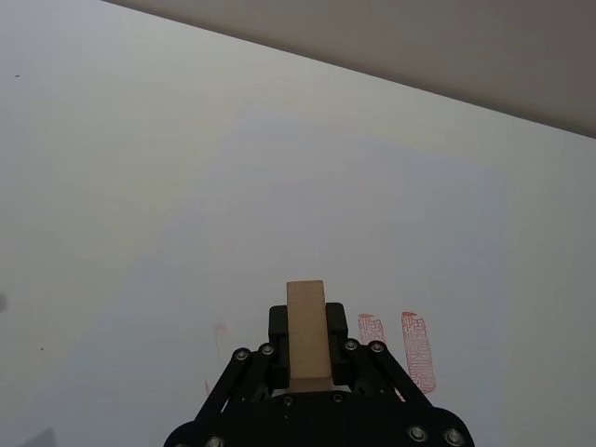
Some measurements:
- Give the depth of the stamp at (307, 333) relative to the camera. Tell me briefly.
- The range from the camera to the stamp at (307, 333) is 16.1 cm.
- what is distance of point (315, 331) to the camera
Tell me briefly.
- Measured from the camera, point (315, 331) is 16.1 cm away.
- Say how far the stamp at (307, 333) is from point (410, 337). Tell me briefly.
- The real-world distance between the stamp at (307, 333) and point (410, 337) is approximately 6.6 cm.
